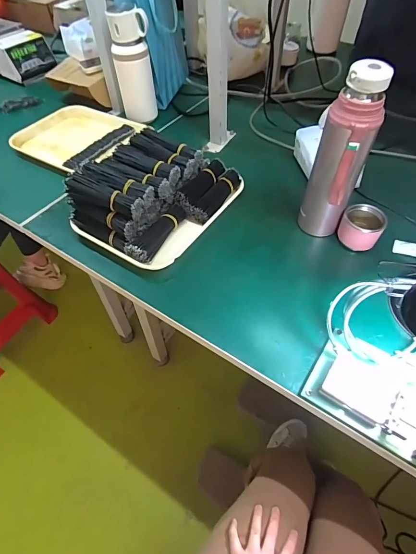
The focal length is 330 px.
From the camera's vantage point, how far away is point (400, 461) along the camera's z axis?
0.380 m

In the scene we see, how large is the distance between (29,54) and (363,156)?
1029 millimetres

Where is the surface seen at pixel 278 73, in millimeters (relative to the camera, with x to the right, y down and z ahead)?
(198, -568, 935)

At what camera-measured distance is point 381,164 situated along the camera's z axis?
2.151 ft

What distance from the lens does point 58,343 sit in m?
1.257

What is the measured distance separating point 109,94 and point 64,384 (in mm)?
967

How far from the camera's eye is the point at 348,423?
400 mm

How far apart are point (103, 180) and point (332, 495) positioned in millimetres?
691

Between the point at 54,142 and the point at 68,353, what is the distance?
78.0 centimetres

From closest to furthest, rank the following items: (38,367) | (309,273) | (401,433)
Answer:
(401,433) → (309,273) → (38,367)

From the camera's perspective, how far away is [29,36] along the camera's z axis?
1.003 metres

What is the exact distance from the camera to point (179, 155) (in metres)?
0.614

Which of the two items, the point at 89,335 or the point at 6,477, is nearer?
the point at 6,477

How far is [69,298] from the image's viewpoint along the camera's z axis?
54.01 inches

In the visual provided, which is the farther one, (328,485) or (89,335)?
(89,335)

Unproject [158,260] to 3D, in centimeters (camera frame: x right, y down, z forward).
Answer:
(-8.5, -2.7, 56.2)

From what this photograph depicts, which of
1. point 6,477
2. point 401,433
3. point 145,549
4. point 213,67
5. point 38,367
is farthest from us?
point 38,367

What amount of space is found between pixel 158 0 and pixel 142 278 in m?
0.646

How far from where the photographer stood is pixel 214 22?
60.7 centimetres

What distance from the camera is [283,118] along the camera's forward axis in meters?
0.799

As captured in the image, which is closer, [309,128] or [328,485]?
[328,485]

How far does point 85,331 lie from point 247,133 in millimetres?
940

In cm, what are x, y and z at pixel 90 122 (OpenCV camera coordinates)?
(-29.7, -38.8, 83.6)
